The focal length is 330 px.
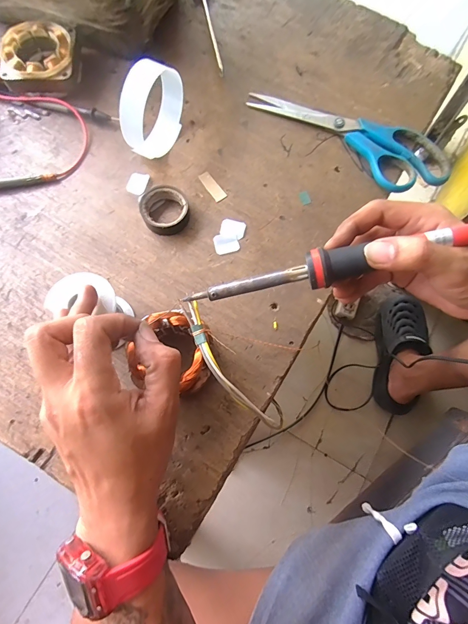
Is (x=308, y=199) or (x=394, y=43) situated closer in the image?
(x=308, y=199)

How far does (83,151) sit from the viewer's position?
14.95 inches

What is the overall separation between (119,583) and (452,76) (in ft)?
2.02

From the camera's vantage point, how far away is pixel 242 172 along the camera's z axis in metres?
0.37

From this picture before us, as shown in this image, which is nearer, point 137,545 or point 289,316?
point 137,545

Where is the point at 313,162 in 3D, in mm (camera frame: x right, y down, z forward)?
(89, -165, 375)

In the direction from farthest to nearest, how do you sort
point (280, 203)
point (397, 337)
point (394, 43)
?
point (397, 337) → point (394, 43) → point (280, 203)

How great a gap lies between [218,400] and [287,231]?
18.5 centimetres

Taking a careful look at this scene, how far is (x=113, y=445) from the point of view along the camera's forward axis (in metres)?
0.20

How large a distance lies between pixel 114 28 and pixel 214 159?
0.17 m

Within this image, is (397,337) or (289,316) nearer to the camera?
(289,316)

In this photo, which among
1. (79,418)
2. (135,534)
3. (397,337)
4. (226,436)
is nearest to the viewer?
(79,418)

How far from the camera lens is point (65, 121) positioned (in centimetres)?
39.1

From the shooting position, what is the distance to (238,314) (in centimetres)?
32.3

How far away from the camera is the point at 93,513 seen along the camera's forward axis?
21.4 cm

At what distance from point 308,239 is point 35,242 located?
0.28m

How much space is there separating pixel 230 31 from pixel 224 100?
4.33 inches

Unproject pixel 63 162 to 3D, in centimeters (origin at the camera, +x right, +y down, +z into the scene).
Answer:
(-18.4, -16.2, 37.5)

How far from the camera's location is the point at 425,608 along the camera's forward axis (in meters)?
0.28

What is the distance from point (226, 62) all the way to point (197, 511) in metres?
0.49

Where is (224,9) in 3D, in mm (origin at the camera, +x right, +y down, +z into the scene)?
(-11, -388, 446)

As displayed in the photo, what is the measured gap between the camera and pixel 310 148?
381mm

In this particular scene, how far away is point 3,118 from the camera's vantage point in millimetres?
391
